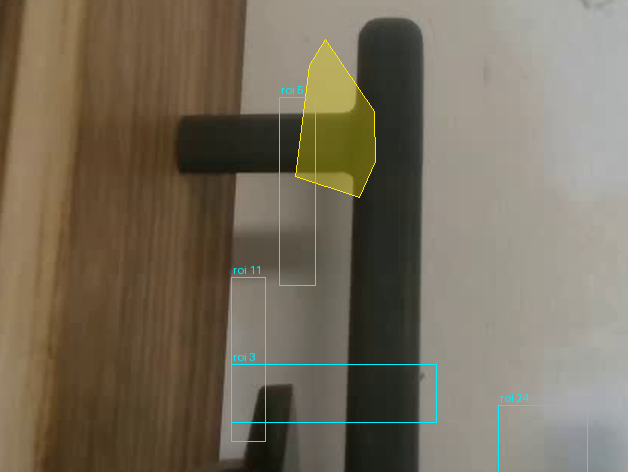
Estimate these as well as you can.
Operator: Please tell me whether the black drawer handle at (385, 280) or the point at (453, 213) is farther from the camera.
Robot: The point at (453, 213)
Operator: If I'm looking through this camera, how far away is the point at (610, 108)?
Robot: Around 26.3 centimeters
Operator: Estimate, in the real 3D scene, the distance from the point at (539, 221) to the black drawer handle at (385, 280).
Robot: Around 8.5 centimeters
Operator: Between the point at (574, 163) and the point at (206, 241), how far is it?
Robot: Around 10.7 centimeters
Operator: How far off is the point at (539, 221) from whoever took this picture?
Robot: Around 25.9 centimeters
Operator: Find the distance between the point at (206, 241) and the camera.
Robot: Around 23.5 centimeters
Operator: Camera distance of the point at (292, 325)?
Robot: Around 26.3 centimeters
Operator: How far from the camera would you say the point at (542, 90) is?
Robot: Around 26.8 centimeters
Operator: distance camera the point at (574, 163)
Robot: Around 26.1 centimeters
